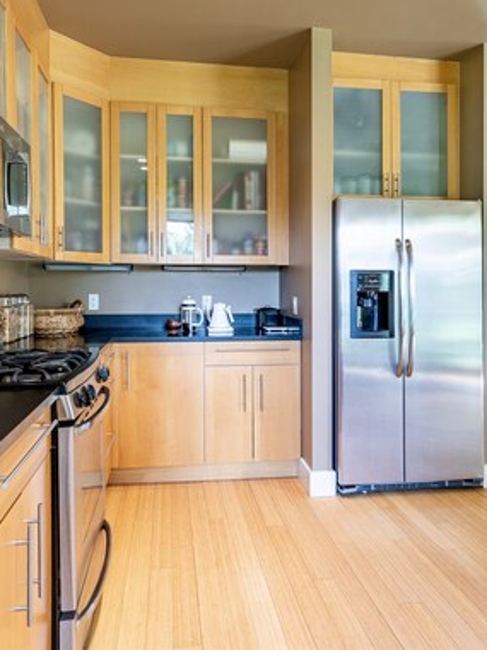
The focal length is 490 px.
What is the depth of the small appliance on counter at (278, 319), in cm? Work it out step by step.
Edges: (255, 320), (300, 321)
True size ≈ 30.8 cm
Apparent size = √((300 − 255)² + (321 − 320)²) = 45 px
Depth = focal length × true size ÷ apparent size = 490 × 30.8 ÷ 45 = 335.4 cm
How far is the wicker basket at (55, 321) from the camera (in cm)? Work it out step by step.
Edges: (33, 322), (84, 321)
True size ≈ 30.7 cm
Apparent size = √((84 − 33)² + (322 − 321)²) = 51 px
Depth = focal length × true size ÷ apparent size = 490 × 30.7 ÷ 51 = 295.0 cm
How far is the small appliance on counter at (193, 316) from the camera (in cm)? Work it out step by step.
Edges: (189, 296), (189, 335)
True size ≈ 26.8 cm
Apparent size = 335 − 296 = 39 px
Depth = focal length × true size ÷ apparent size = 490 × 26.8 ÷ 39 = 336.7 cm
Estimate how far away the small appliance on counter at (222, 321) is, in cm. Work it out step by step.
Edges: (220, 302), (220, 337)
True size ≈ 22.5 cm
Apparent size = 337 − 302 = 35 px
Depth = focal length × true size ÷ apparent size = 490 × 22.5 ÷ 35 = 315.0 cm
